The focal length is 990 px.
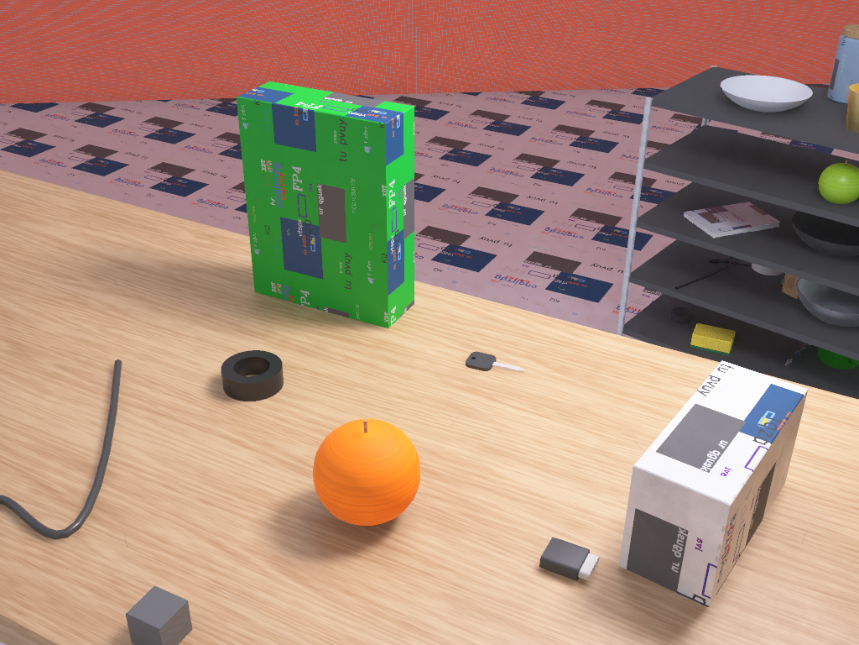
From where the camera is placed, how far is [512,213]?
3.270 metres

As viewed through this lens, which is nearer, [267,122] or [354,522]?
[354,522]

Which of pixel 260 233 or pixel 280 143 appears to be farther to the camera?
pixel 260 233

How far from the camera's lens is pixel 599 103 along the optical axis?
4263mm

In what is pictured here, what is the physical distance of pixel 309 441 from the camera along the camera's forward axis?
81.5cm

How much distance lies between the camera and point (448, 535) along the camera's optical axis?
72.0cm

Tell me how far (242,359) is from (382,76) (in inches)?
141.63

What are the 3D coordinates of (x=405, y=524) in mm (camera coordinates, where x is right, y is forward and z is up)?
(-18, 730, -149)

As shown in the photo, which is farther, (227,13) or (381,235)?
(227,13)

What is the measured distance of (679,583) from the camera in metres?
0.667

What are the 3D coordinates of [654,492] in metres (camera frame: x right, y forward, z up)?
(0.148, 0.647, -0.111)

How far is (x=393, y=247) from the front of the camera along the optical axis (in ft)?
3.075

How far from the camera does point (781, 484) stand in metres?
0.758

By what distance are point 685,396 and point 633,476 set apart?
0.800 feet

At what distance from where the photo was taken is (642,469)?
64.5 centimetres

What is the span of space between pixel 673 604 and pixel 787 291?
168.1 cm

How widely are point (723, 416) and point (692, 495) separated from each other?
8.9 centimetres

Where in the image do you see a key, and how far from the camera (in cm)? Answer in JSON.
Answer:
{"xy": [487, 363], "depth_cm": 91.3}
